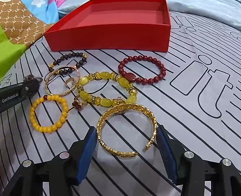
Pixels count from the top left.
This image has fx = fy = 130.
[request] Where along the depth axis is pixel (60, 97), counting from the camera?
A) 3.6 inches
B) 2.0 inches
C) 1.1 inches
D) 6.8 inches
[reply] D
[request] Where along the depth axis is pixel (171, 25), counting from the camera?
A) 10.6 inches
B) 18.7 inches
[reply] A
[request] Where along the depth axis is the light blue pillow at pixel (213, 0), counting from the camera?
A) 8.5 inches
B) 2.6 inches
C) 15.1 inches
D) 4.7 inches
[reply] C
